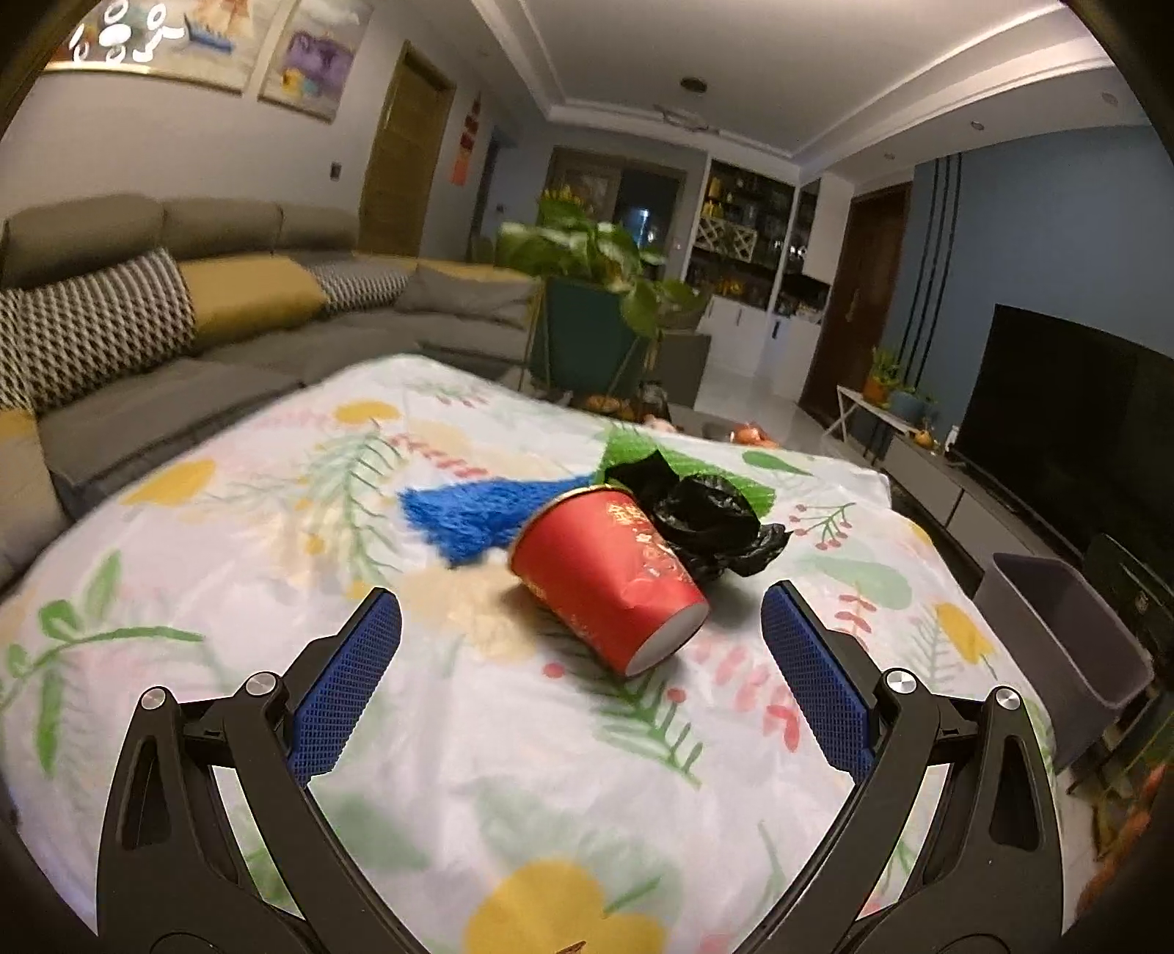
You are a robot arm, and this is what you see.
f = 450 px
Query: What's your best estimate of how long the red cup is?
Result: 9.4 cm.
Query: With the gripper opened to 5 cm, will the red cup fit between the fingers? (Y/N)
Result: N.
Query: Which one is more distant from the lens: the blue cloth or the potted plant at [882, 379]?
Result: The potted plant.
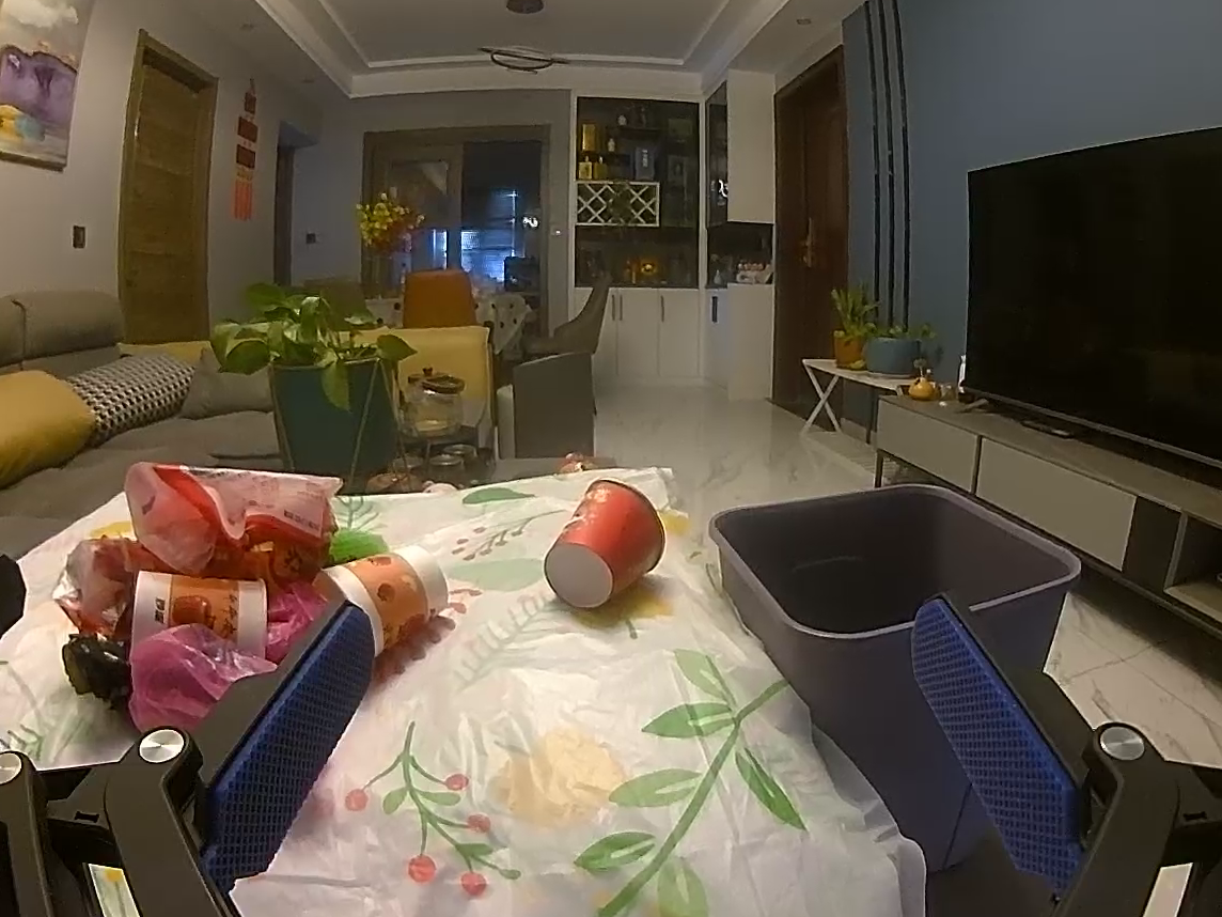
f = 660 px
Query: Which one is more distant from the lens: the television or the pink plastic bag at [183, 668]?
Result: The television.
